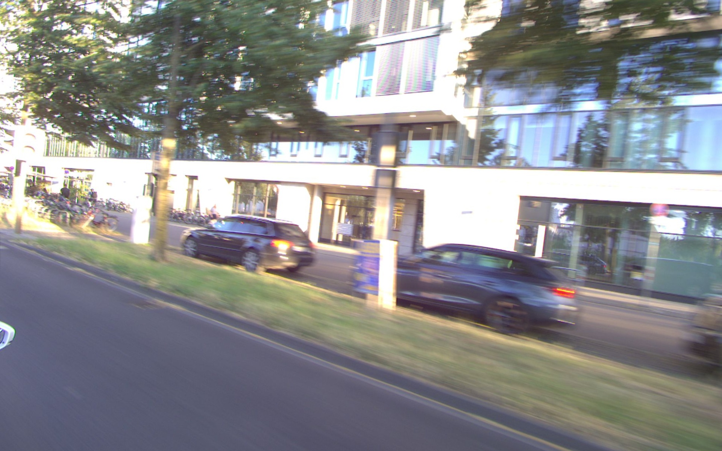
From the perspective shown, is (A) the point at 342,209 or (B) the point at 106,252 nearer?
(B) the point at 106,252

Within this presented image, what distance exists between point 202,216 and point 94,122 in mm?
12513

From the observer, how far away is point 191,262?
30.6 ft

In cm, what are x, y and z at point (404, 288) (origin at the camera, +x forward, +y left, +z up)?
(746, -85, -101)

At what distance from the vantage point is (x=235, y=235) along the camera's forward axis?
989 centimetres

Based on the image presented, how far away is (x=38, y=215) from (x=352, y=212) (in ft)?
59.9

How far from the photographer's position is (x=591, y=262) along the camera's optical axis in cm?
1551

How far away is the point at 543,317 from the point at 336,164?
701 inches

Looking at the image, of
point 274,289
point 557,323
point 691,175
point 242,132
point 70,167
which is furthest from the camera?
point 70,167

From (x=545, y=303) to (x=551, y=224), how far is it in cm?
1145

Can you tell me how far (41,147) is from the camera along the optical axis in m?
11.6

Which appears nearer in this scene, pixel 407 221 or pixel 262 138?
pixel 262 138

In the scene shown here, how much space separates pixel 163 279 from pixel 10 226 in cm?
1035

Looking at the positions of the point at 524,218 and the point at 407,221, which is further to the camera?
the point at 407,221

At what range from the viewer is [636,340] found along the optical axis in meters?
7.60

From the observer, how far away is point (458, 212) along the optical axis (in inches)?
720

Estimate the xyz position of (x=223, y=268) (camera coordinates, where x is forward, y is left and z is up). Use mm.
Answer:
(9021, 3390, -782)

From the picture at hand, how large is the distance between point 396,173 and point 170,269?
500 cm

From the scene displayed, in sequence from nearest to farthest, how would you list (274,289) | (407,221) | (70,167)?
(274,289) → (407,221) → (70,167)

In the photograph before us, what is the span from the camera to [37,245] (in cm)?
919

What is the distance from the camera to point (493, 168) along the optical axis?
57.9 ft

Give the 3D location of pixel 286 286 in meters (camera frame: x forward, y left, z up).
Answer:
(7.49, 1.54, -0.99)

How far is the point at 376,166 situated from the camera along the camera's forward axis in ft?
21.7
